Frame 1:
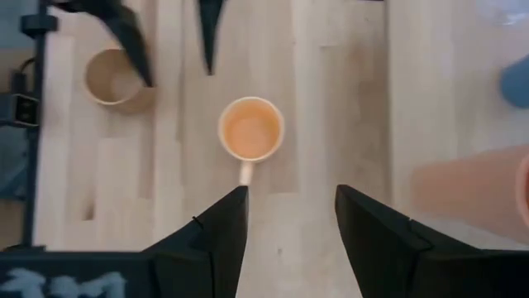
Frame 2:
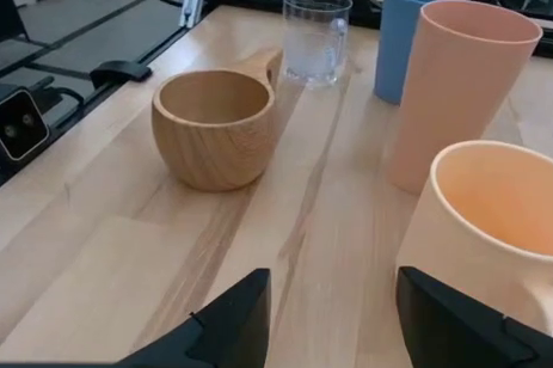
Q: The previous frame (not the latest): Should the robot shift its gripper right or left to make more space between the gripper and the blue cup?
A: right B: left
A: B
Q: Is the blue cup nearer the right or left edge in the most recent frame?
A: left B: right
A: B
